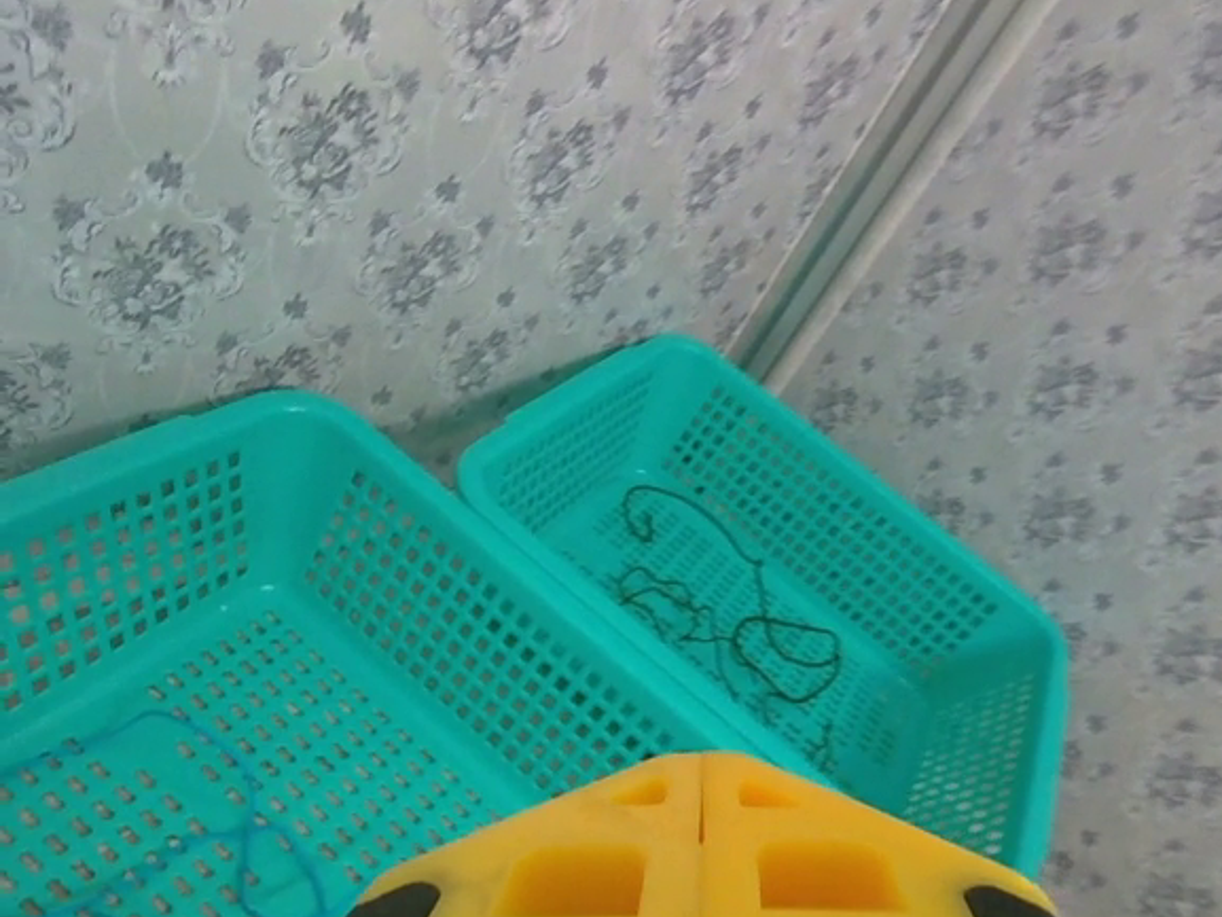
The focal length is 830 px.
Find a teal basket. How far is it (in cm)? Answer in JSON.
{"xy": [708, 524], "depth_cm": 62.6}
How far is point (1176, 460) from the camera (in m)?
0.497
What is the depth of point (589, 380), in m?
0.508
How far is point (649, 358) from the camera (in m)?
0.558
